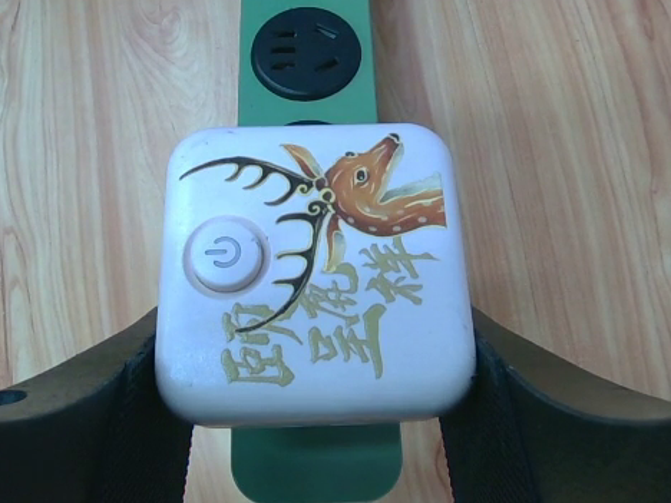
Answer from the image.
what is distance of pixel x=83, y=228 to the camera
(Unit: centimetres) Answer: 24.7 centimeters
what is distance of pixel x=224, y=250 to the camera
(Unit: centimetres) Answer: 9.6 centimeters
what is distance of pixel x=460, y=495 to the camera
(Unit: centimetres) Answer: 12.0 centimeters
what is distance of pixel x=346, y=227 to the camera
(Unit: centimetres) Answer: 9.9 centimeters
